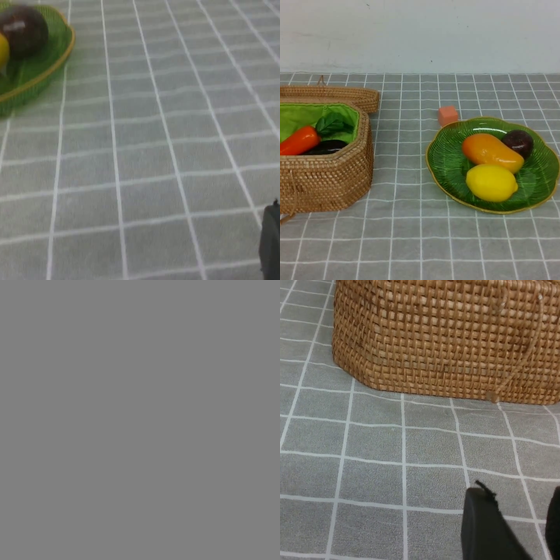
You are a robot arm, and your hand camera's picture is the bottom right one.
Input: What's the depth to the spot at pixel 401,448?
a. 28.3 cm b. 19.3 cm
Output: a
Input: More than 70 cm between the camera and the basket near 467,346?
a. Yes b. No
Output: b
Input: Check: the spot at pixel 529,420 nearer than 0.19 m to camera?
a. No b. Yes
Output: a
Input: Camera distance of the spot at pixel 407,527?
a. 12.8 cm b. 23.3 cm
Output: b
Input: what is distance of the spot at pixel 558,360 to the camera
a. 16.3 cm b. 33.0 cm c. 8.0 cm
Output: b
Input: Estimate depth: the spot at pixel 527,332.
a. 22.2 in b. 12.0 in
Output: b
